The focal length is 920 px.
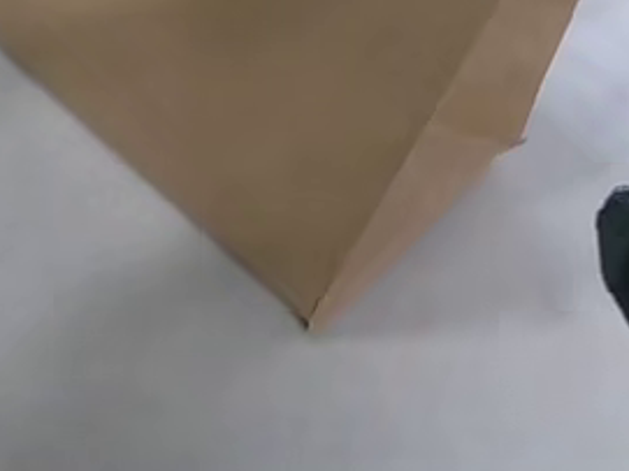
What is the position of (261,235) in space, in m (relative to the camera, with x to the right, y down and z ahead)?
(-0.014, 0.000, 0.233)

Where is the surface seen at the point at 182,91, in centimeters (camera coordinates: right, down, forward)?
(-3.4, -3.7, 23.5)

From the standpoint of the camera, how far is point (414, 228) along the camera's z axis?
9.78 inches

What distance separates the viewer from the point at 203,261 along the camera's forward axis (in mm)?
236

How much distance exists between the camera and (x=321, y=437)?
0.699 ft

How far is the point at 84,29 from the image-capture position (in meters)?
0.245

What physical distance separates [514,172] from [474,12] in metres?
0.091

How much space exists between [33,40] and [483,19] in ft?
0.427

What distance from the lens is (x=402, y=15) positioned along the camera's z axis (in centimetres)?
20.4

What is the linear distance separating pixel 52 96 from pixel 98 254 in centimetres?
5.5

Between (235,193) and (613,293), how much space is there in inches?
5.40

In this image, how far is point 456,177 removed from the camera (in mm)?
250

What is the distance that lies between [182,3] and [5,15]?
0.063 meters

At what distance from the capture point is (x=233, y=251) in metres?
0.238

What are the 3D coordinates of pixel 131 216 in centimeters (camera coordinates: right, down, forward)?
(-4.8, -0.5, 23.8)

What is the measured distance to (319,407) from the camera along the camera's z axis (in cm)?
21.8

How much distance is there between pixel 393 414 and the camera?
0.723 ft
